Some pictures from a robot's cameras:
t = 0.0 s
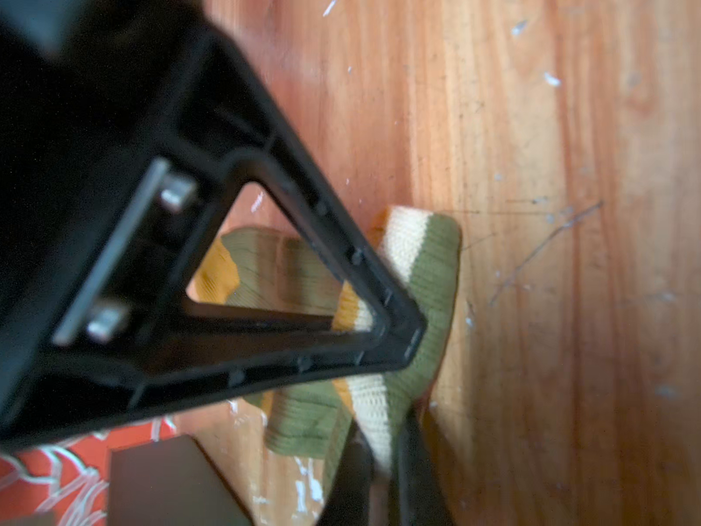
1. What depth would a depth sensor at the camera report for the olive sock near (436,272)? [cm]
It's 8.8 centimetres away.
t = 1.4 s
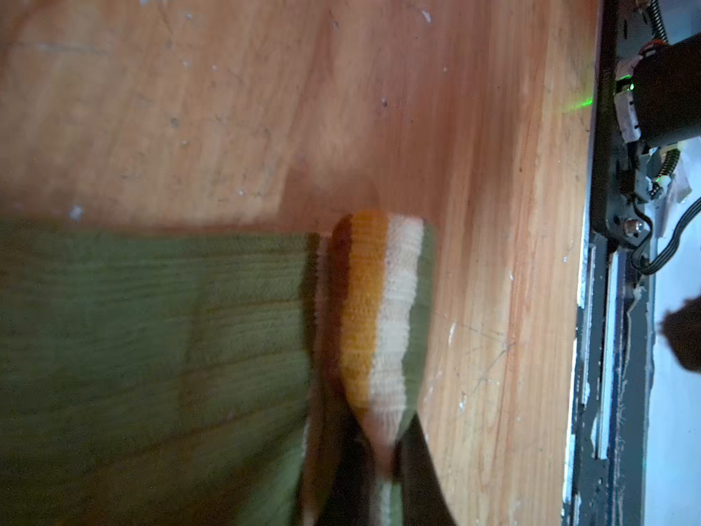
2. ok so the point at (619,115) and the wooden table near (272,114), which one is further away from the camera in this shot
The point at (619,115), by depth.
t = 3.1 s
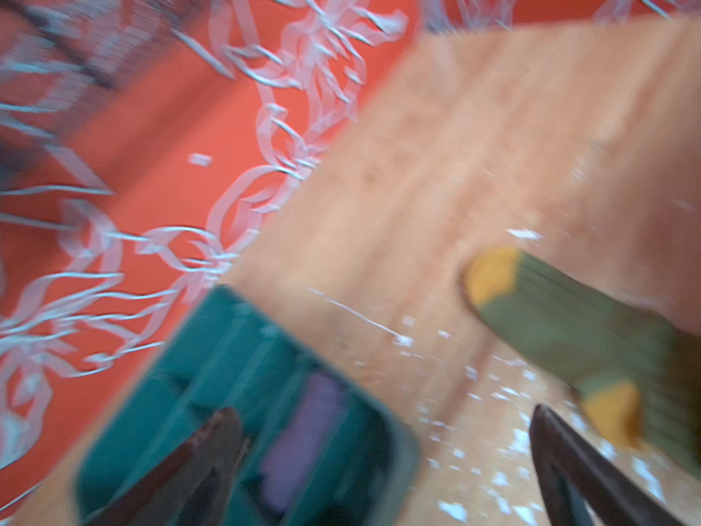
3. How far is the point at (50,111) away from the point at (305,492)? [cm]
About 48.0 centimetres.
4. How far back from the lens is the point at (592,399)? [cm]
I'd estimate 21.2 centimetres.
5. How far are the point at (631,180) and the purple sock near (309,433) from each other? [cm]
approx 39.3 centimetres
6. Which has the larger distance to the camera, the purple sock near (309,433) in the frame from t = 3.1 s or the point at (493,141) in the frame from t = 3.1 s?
That would be the point at (493,141) in the frame from t = 3.1 s.
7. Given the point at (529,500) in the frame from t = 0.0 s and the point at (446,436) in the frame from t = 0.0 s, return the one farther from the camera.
The point at (446,436) in the frame from t = 0.0 s, by depth.
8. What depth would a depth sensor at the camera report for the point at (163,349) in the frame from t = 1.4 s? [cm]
The depth is 8.0 centimetres.
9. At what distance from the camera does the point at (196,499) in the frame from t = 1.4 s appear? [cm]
Close to 8.3 centimetres.
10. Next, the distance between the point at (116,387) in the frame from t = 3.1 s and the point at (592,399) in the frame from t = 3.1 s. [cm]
I get 68.1 centimetres.
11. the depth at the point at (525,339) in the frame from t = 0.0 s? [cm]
About 7.4 centimetres.
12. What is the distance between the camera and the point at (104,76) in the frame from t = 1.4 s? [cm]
The camera is 7.7 centimetres from the point at (104,76) in the frame from t = 1.4 s.
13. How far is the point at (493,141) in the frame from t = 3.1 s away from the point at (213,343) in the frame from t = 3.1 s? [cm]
Around 45.5 centimetres.
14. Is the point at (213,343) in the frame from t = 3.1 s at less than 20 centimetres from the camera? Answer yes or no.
No
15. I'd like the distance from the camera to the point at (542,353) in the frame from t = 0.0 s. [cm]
That's 7.1 centimetres.
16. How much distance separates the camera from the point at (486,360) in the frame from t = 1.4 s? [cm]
It's roughly 13.6 centimetres from the lens.
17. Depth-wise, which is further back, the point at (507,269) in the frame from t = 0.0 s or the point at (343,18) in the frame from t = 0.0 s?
The point at (343,18) in the frame from t = 0.0 s is more distant.
